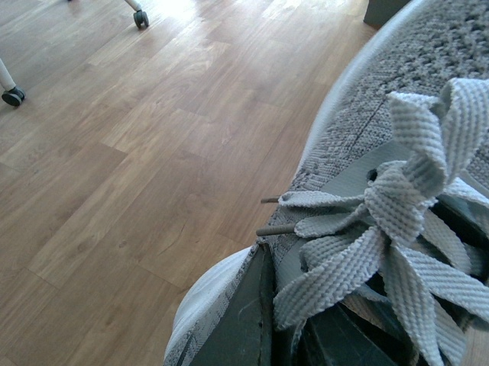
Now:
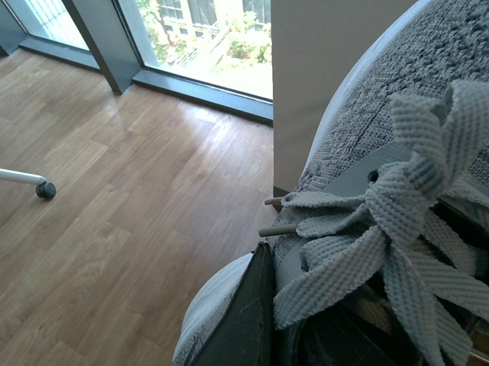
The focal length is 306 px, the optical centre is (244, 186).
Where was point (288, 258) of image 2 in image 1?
on the gripper
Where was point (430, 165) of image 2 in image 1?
on the gripper
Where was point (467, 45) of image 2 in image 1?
on the gripper
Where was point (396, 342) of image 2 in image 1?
on the gripper
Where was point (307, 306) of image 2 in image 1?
on the gripper
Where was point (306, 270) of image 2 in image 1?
on the gripper
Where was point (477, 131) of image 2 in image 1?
on the gripper
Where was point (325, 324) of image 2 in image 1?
on the gripper
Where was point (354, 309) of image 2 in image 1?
on the gripper
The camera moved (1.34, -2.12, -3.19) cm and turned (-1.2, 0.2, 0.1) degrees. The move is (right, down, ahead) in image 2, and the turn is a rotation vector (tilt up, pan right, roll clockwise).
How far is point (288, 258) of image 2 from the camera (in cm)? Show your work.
Same point in image 1: it moves with the camera, so can't triangulate
Depth: about 8.3 cm
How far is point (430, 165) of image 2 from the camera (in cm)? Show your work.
Same point in image 1: it moves with the camera, so can't triangulate
Depth: about 6.5 cm
